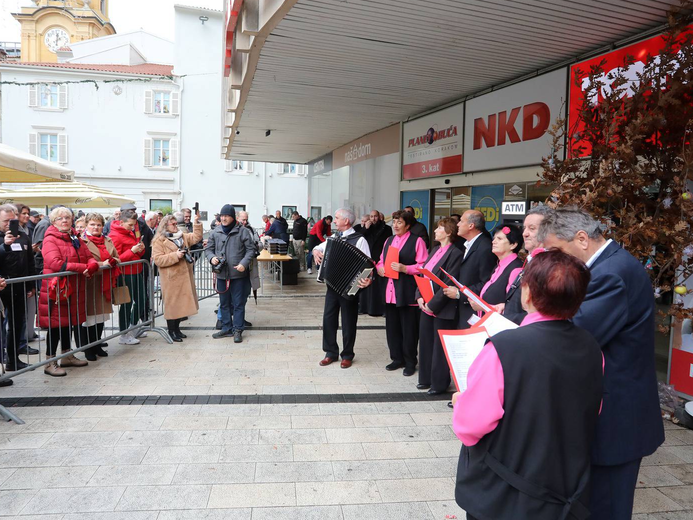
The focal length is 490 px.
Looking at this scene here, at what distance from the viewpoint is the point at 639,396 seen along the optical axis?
215 centimetres

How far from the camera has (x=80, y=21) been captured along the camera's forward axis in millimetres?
37105

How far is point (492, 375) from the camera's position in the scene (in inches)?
64.6

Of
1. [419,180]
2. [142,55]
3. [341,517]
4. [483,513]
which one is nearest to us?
[483,513]

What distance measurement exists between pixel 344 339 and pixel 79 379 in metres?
3.06

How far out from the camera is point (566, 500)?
1.71 meters

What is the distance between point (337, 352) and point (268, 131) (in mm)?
7848

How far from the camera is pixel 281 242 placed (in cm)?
1278

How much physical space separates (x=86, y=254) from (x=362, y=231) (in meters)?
4.70

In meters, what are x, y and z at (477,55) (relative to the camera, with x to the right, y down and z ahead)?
(1.64, -2.56, 6.01)

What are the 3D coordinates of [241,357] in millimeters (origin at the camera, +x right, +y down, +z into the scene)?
(-1374, 1266, 6377)

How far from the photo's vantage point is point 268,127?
468 inches

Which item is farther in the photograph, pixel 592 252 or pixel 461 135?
pixel 461 135

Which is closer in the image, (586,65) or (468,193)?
(586,65)

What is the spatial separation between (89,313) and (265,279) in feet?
27.7

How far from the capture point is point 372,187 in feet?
41.8

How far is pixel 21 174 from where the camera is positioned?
8.81 m

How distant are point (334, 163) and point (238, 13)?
1108cm

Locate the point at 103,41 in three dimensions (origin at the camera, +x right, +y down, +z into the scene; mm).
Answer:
(-17178, -15425, 33432)

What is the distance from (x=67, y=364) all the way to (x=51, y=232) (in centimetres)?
162

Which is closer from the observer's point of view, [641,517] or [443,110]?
[641,517]

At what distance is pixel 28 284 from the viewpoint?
632 cm

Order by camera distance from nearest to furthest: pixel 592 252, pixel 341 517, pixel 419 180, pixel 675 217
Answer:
pixel 592 252
pixel 341 517
pixel 675 217
pixel 419 180
